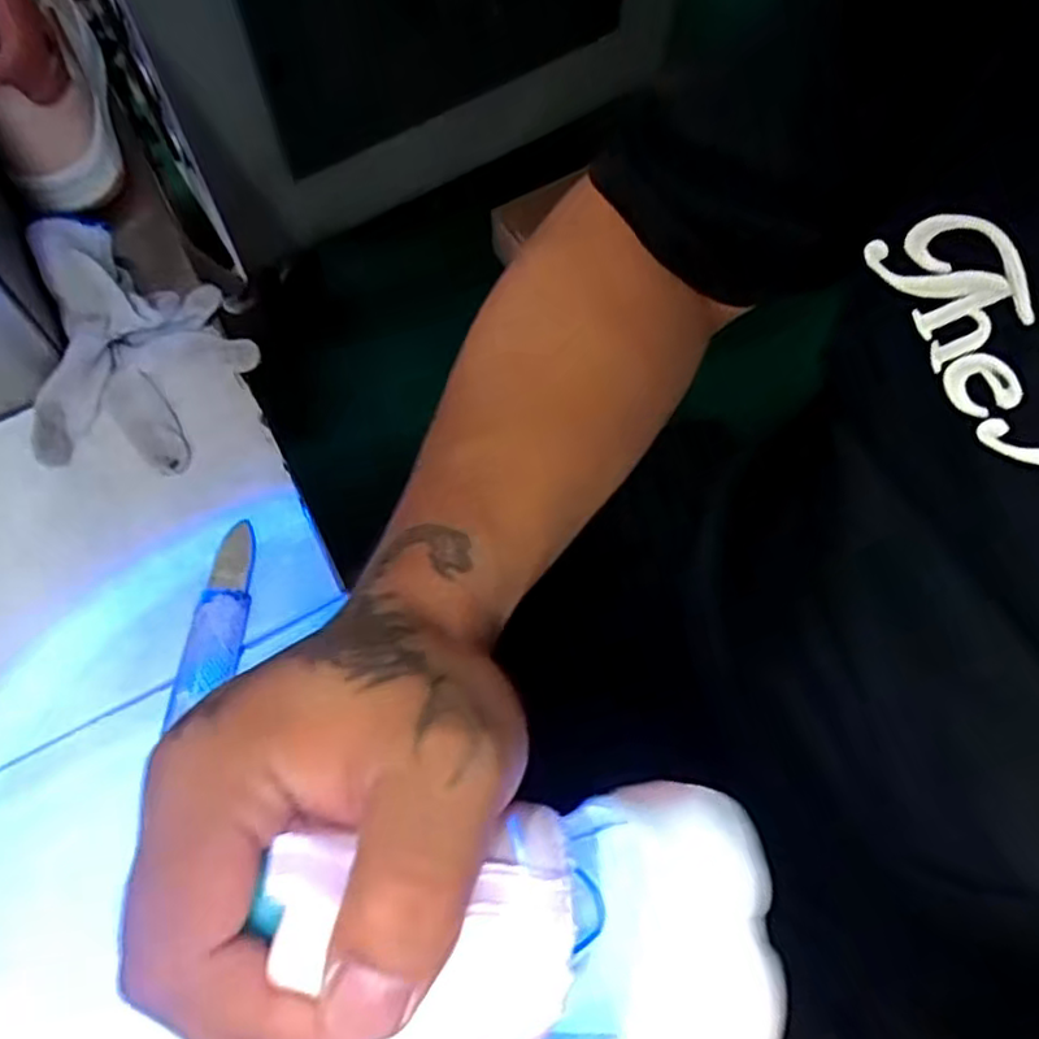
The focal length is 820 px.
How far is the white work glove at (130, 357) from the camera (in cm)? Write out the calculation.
Endpoints: (58, 216), (58, 467)
Physical span ≈ 14.7 cm
Apparent span = 467 - 216 = 251 px
Distance from the camera = focal length × physical span / apparent span = 820 × 14.7 / 251 = 48.0 cm
